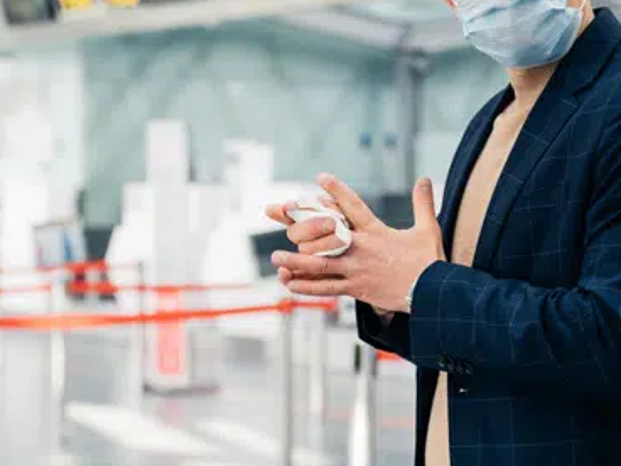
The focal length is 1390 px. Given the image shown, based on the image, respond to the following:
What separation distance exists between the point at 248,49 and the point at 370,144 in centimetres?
252

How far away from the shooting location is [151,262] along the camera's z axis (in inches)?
404

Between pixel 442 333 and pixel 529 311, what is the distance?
0.38 ft

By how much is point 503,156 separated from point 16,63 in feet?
49.4

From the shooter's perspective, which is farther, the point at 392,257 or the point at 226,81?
the point at 226,81

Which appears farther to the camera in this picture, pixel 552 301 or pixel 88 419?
pixel 88 419

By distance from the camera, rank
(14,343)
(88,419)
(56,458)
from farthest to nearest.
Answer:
(14,343), (88,419), (56,458)

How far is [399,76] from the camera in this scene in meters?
18.8

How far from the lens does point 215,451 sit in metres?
7.72

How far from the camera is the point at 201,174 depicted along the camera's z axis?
16.5 metres

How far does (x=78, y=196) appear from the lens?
1560 centimetres

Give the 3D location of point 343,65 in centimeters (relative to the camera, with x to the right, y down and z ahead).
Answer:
(43, -220, 1824)

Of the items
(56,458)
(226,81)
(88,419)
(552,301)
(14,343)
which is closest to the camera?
(552,301)

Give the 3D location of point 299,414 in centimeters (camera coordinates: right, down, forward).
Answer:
(-7, 118, 902)

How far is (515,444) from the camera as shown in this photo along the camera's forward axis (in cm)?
167

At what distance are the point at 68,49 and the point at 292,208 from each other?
46.9 ft

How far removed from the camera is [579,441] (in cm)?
166

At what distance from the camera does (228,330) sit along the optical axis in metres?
12.1

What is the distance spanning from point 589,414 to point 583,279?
0.18m

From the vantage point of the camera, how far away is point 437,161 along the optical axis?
18.8 meters

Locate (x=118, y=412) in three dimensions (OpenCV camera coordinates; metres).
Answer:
(-1.26, 1.18, 9.09)

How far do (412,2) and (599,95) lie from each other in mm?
14396

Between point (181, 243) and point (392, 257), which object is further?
point (181, 243)
